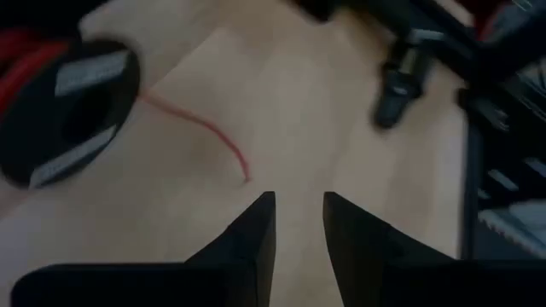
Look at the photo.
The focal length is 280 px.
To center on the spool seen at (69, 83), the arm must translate left.
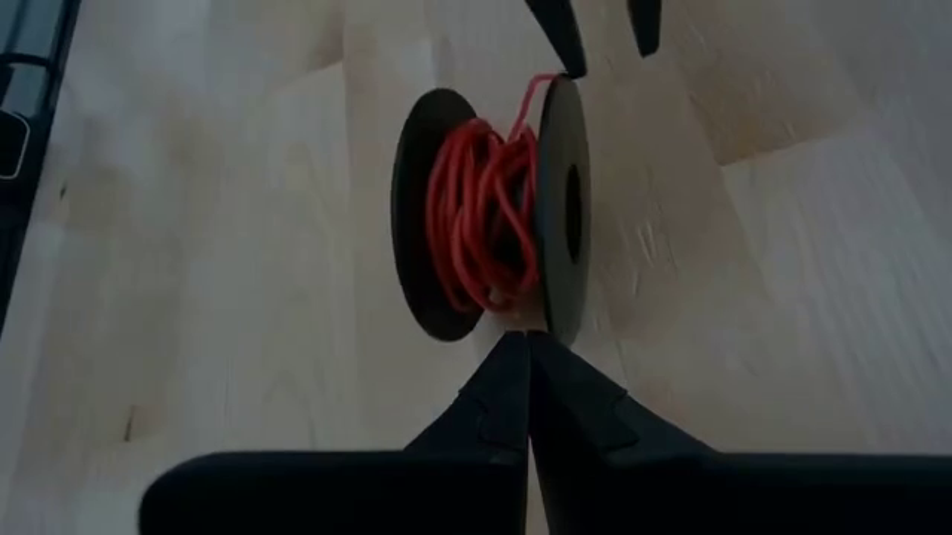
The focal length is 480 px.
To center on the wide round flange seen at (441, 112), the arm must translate left.
